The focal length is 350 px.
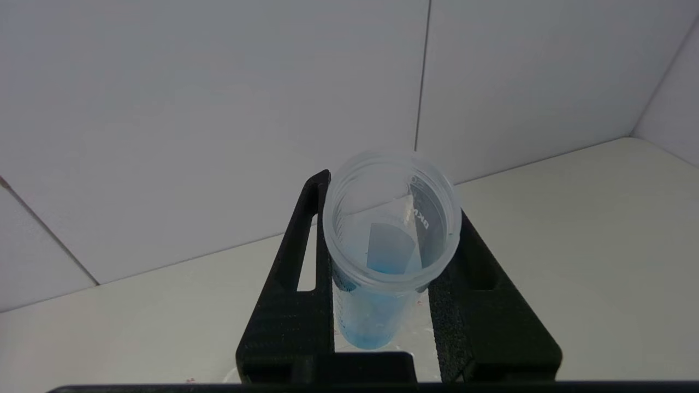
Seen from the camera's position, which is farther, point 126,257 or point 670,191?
point 670,191

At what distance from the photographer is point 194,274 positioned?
414 millimetres

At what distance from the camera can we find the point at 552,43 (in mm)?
390

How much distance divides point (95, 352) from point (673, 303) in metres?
0.589

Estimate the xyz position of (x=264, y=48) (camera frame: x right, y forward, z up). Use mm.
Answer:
(-70, 299, 123)

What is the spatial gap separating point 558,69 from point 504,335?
0.451m

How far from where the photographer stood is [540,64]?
0.404 metres

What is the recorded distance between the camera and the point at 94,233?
1.182ft

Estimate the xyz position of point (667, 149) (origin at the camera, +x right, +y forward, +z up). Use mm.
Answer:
(473, 514, 66)

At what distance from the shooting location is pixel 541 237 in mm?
428

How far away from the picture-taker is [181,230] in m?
0.394

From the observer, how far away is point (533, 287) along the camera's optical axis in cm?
37.9

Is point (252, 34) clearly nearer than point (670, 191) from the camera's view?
Yes

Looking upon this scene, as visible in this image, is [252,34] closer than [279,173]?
Yes

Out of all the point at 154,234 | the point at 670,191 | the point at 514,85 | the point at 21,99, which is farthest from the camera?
the point at 670,191

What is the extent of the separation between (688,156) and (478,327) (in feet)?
2.056

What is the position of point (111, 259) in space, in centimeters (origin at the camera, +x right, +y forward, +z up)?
(-26.0, 38.9, -7.3)

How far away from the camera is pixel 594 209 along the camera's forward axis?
456 millimetres

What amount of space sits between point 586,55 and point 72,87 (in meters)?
0.528

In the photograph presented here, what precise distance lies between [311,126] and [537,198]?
32.5cm

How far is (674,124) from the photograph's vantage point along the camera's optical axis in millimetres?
497

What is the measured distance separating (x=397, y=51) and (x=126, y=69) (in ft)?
0.769

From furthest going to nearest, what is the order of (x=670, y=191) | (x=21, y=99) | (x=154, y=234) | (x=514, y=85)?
(x=670, y=191) > (x=514, y=85) > (x=154, y=234) > (x=21, y=99)
